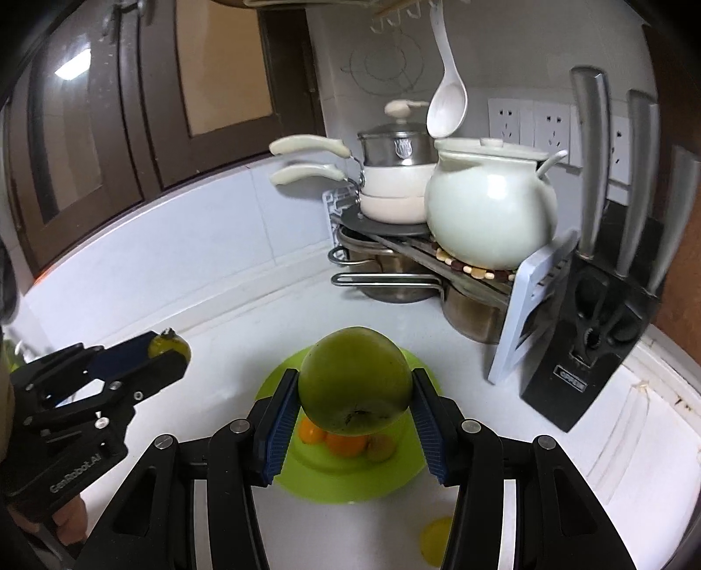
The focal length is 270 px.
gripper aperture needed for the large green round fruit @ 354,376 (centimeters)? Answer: 4.6 centimeters.
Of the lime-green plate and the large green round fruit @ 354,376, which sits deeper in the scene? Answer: The lime-green plate.
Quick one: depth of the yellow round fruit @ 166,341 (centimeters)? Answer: 13.2 centimeters.
